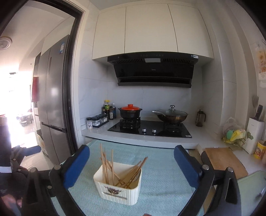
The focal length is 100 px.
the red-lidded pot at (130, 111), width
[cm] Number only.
20.1
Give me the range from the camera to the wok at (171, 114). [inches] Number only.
32.6
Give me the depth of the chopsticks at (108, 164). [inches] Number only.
14.9
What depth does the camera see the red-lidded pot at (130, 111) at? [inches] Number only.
38.5
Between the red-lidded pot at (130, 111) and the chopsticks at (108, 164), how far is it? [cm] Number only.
65.1
